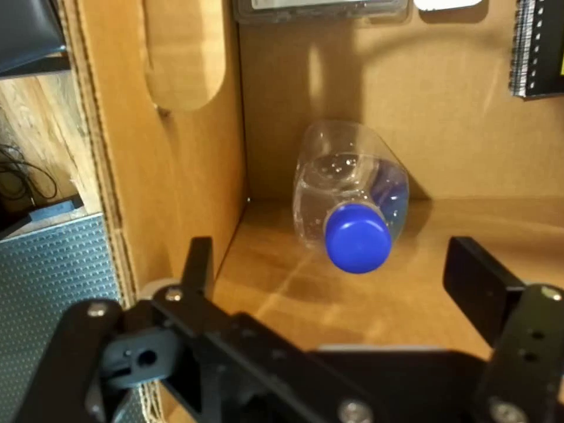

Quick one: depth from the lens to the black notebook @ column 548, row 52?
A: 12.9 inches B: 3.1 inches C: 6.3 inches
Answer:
A
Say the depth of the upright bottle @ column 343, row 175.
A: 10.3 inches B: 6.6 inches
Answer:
A
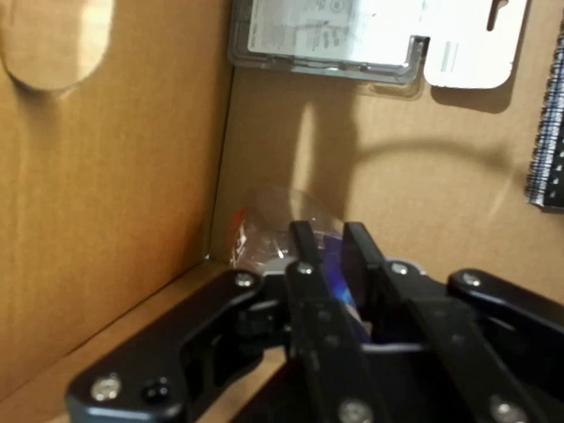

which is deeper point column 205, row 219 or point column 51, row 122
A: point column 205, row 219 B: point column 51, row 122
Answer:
A
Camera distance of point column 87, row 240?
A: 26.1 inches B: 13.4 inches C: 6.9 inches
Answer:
C
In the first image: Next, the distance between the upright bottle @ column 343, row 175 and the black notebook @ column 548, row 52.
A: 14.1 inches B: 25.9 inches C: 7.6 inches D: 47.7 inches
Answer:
C
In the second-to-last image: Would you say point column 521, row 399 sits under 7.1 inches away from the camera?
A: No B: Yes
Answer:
B
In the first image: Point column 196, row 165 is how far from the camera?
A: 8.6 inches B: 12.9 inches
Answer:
A
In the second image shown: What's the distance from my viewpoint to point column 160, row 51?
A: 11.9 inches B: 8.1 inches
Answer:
B
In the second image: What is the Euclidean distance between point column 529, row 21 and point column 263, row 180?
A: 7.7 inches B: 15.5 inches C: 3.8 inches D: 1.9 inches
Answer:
A
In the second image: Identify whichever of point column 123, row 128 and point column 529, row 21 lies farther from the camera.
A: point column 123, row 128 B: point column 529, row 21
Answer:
B
